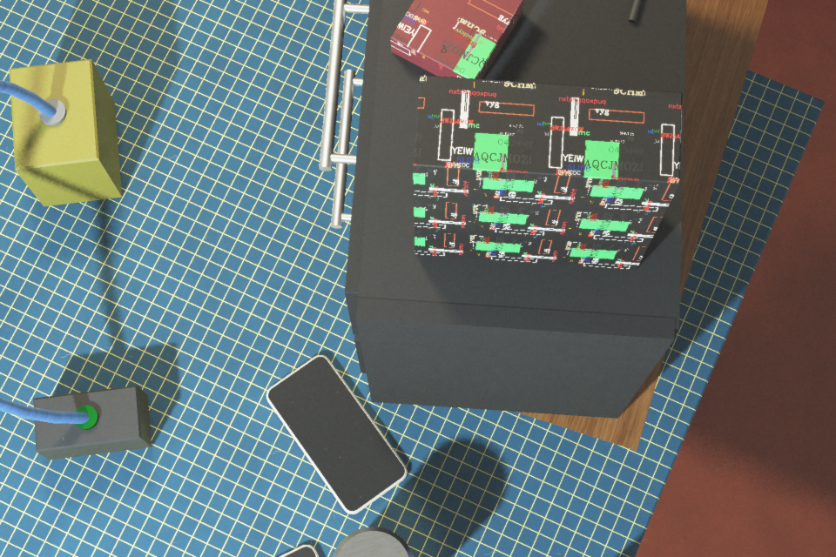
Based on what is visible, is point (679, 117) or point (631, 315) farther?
point (631, 315)

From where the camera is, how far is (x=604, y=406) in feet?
4.516

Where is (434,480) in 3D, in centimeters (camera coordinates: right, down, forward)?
(1.5, 19.4, 141.8)

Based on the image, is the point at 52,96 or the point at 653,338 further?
the point at 52,96

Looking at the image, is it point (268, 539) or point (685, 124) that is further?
point (685, 124)

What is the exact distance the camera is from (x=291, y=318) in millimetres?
1462

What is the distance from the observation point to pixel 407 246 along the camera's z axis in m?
1.127

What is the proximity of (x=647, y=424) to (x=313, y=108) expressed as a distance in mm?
465

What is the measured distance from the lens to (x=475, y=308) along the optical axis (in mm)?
1113

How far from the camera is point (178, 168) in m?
1.504

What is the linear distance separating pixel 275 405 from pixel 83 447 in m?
0.185

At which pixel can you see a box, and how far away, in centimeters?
(542, 171), 93.2 centimeters

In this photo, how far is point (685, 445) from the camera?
7.497ft

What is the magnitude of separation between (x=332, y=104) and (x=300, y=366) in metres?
0.306

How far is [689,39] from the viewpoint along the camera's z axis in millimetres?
1539

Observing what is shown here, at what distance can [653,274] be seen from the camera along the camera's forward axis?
44.11 inches

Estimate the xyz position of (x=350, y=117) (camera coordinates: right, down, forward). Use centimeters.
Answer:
(-6.5, -15.5, 142.0)

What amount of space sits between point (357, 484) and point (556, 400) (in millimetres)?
208
